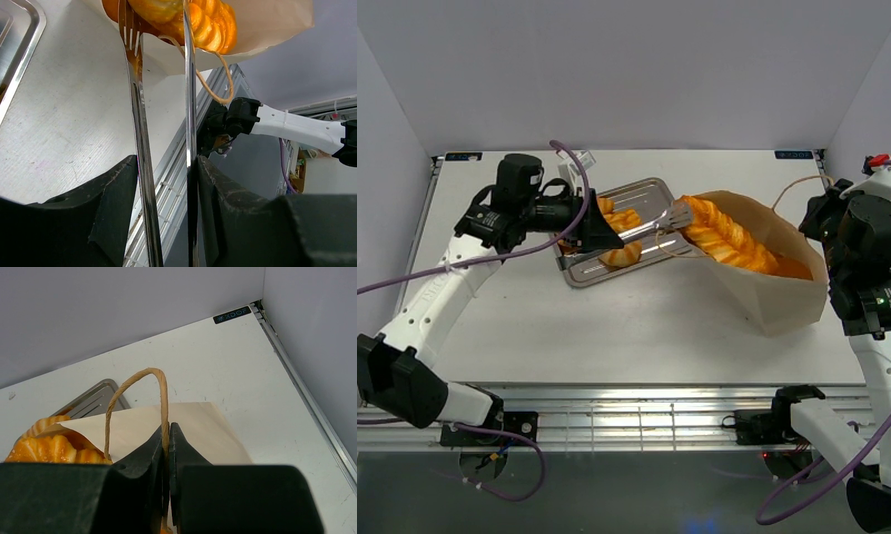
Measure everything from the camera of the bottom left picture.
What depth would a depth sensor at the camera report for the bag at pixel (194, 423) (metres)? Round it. 0.52
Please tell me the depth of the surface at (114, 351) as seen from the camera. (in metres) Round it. 0.71
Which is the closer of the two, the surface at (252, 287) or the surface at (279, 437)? surface at (279, 437)
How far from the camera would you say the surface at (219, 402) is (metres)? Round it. 0.54
